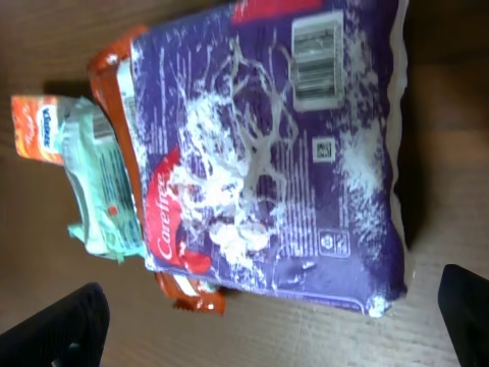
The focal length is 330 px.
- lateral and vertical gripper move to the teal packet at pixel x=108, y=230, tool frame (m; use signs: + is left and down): +0.099, +0.045
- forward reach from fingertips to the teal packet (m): 0.106
